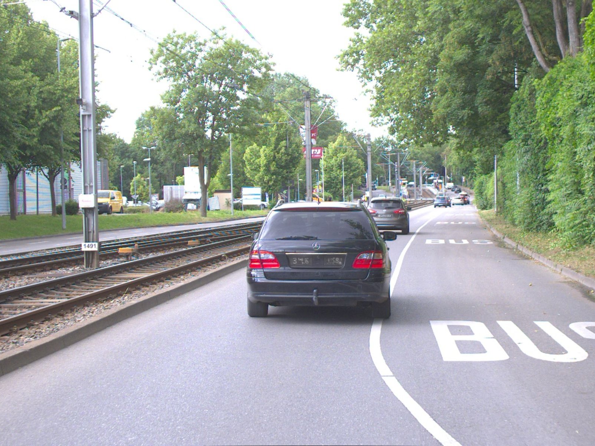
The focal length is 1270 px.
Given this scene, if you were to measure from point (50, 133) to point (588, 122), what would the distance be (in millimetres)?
48027

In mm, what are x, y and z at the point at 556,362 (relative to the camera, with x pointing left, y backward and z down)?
(-2418, -11864, 1295)

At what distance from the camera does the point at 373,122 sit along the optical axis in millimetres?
74581

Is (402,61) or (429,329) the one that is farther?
(402,61)

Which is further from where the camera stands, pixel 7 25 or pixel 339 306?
pixel 7 25

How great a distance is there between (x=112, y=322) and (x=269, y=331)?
1774 mm

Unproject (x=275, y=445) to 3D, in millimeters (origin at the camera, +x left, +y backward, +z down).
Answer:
(139, -7810, 1356)

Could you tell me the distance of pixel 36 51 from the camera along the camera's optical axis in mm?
72891

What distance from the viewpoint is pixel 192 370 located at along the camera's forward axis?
1125 centimetres

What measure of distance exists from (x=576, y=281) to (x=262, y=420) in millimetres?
15651

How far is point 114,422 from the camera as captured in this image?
8628 mm

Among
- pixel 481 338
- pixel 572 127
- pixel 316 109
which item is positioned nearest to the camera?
pixel 481 338

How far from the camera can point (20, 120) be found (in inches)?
2565

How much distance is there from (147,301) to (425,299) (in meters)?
4.55

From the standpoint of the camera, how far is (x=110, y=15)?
90.8 feet

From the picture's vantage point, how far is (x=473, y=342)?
13.5 meters

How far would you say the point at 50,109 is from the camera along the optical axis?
73.1 metres

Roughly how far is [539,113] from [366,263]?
26.4 meters

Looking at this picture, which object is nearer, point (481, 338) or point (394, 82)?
point (481, 338)

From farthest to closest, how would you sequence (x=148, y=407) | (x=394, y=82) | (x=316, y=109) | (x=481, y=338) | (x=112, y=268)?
(x=316, y=109) > (x=394, y=82) > (x=112, y=268) > (x=481, y=338) > (x=148, y=407)

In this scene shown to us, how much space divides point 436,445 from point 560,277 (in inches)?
678

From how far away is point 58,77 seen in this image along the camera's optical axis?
240 ft

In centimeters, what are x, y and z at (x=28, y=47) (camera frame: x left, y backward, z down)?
(1409, -6689, -916)
